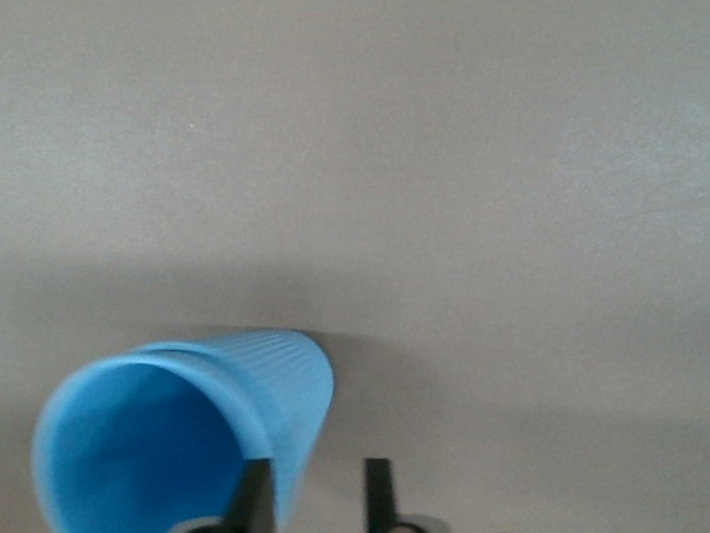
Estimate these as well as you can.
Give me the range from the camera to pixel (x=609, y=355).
Roughly 28.1 cm.

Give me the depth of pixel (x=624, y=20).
Roughly 26.9 cm.

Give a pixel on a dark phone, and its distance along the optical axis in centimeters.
No dark phone in this image.

